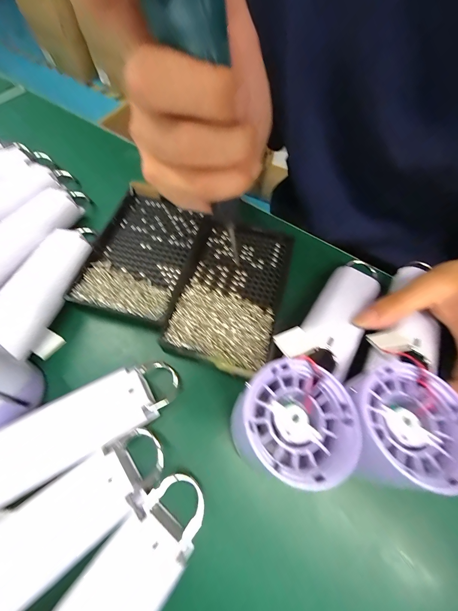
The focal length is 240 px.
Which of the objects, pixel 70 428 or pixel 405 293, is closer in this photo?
pixel 70 428

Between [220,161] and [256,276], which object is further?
[256,276]

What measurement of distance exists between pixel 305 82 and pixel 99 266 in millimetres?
255

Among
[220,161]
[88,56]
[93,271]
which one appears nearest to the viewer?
[220,161]

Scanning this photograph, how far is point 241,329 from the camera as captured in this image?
0.194 metres

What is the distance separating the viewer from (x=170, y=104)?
100 millimetres

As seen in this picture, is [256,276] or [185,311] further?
[256,276]

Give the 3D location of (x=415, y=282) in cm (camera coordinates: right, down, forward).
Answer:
(14.3, -1.8, 18.4)

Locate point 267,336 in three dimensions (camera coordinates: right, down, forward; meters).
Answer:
(0.032, 0.025, 0.195)

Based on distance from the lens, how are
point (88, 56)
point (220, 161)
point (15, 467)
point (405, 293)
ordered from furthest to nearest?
point (88, 56), point (405, 293), point (15, 467), point (220, 161)

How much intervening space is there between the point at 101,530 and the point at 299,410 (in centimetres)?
13.3

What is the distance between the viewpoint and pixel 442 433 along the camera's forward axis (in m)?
0.137

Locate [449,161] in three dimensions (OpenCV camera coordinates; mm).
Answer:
(213, -139, 232)

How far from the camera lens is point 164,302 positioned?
20.8 cm

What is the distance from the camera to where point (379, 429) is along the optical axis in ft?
0.445

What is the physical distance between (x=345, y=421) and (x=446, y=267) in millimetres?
148

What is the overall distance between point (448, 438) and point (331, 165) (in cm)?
26.7

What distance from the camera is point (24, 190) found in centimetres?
24.2

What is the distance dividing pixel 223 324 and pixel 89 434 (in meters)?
0.117

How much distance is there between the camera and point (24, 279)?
0.646 feet

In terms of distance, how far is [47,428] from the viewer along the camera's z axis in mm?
153

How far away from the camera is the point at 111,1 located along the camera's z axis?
7.9 centimetres

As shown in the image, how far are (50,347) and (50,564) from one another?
135 mm
